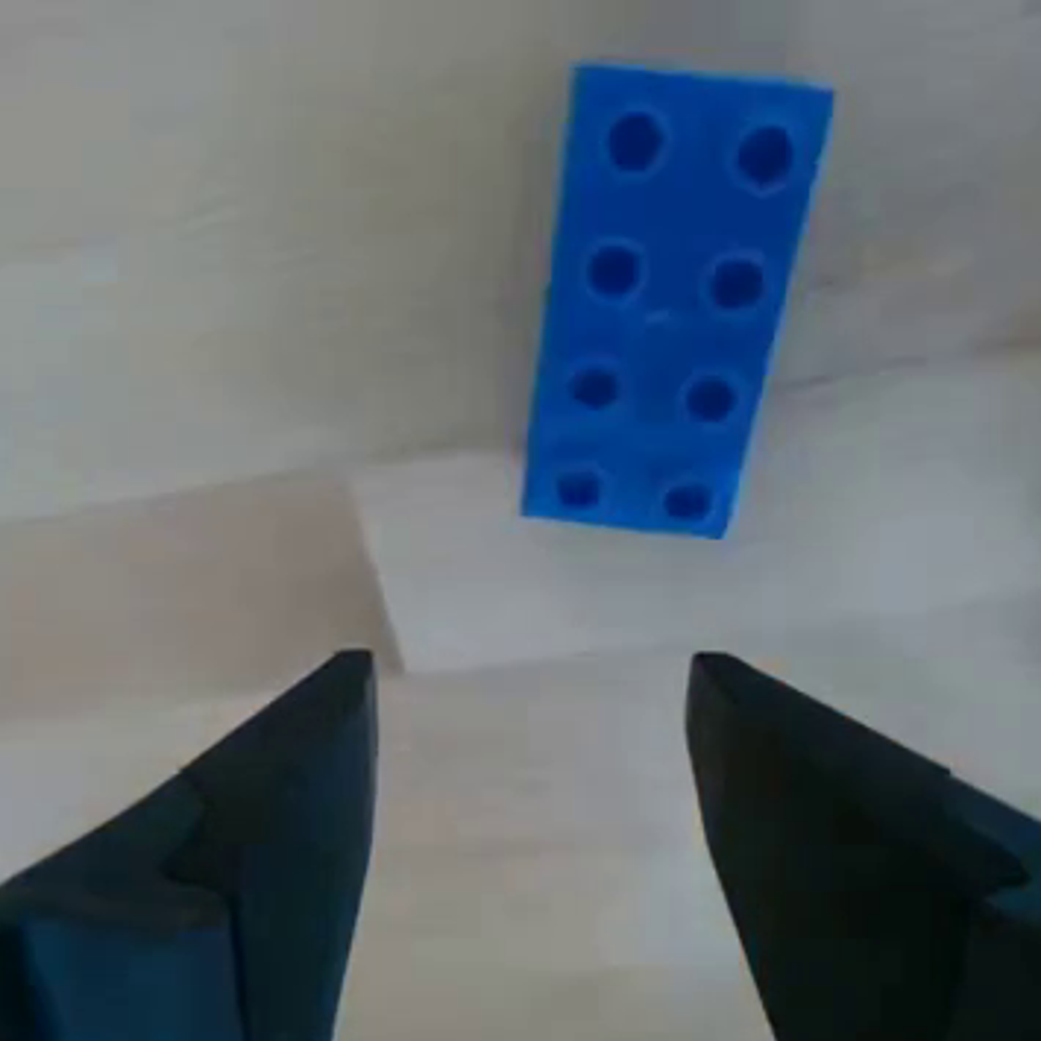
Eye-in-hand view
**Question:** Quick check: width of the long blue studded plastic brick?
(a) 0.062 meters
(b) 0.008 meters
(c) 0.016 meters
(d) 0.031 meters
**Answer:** d

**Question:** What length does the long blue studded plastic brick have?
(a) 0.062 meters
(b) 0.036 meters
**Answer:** a

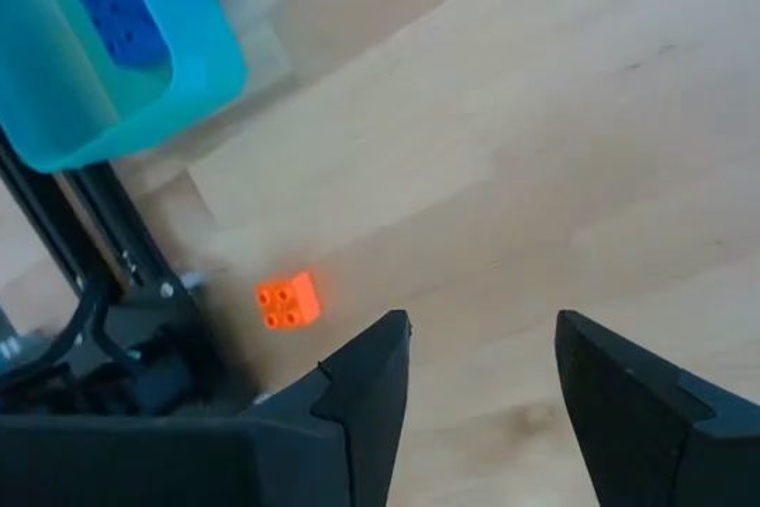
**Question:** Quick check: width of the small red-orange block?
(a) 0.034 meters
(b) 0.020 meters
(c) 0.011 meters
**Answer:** a

